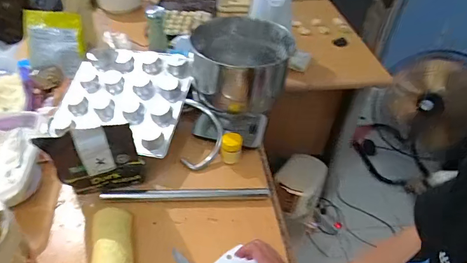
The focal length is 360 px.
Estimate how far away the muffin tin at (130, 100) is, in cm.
88.0
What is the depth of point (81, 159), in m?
0.681
